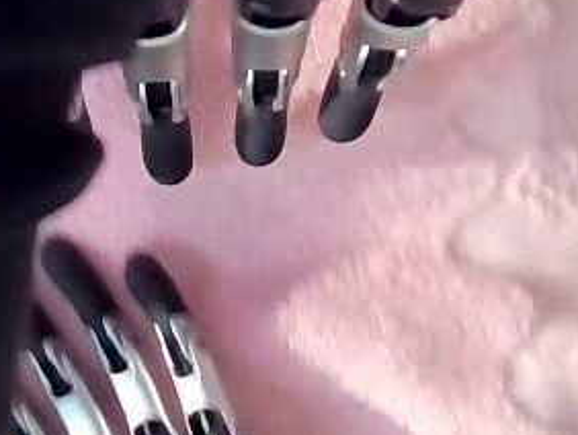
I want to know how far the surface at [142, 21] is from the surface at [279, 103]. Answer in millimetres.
Close to 112 millimetres.
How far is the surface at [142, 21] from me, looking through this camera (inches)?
About 2.8 inches.
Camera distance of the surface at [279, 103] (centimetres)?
Roughly 18.1 centimetres from the viewpoint.
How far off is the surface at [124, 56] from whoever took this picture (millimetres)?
It's 70 millimetres away.
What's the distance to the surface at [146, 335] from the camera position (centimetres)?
About 23.1 centimetres.
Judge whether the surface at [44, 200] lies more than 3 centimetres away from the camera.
Yes.
